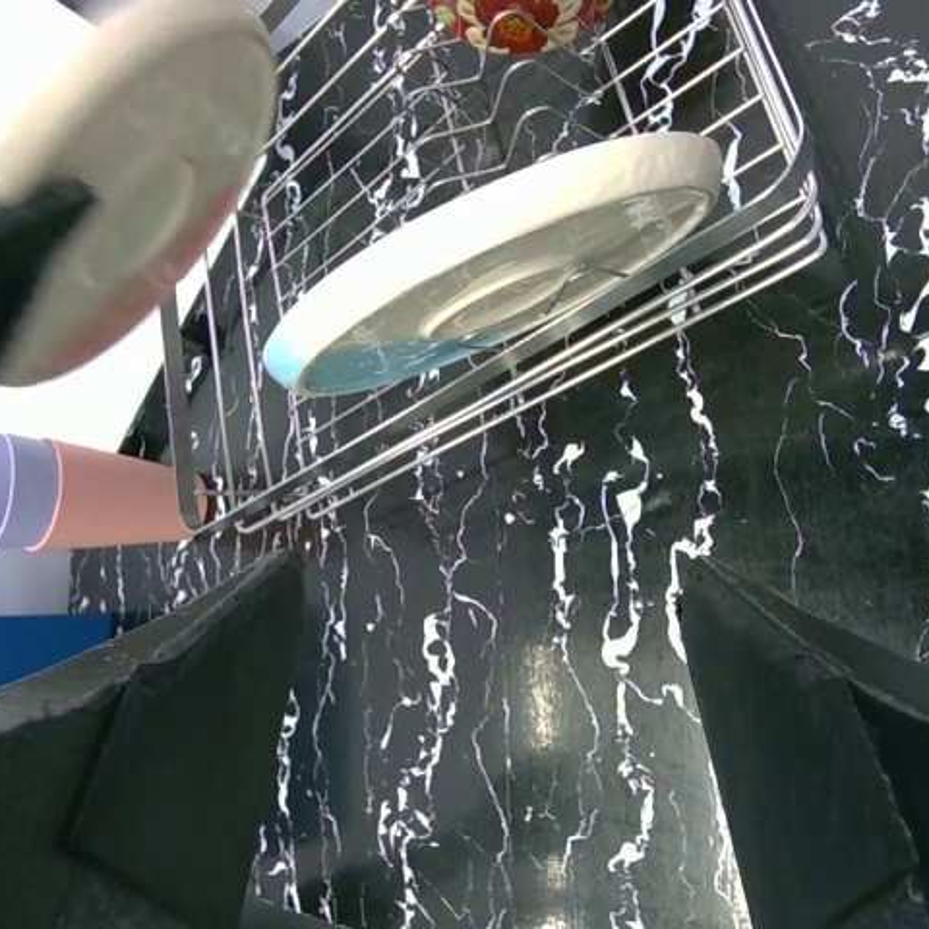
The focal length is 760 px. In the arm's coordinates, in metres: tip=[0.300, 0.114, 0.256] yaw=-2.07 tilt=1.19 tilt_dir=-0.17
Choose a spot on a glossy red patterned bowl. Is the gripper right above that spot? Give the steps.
Glossy red patterned bowl: pixel (535, 37)
Where the gripper would land: (840, 600)
Offset right in the image ≈ -0.103 m
Offset up in the image ≈ 0.295 m
Image right, in the arm's axes = (cos(yaw), sin(yaw)) = (cos(-2.07), sin(-2.07)) = (-0.479, -0.878)
Image up, in the arm's axes = (-sin(yaw), cos(yaw)) = (0.878, -0.479)
Move = offset right × image right + offset up × image up = -0.103 × (-0.479, -0.878) + 0.295 × (0.878, -0.479) = (0.308, -0.051) m
Goal = tip + move = (0.300, 0.114) + (0.308, -0.051) = (0.608, 0.063) m
Length of the move = √(0.308² + (-0.051)²) = 0.312 m
Lined up (within 0.02 m)? 0.312 ≥ 0.02, so no
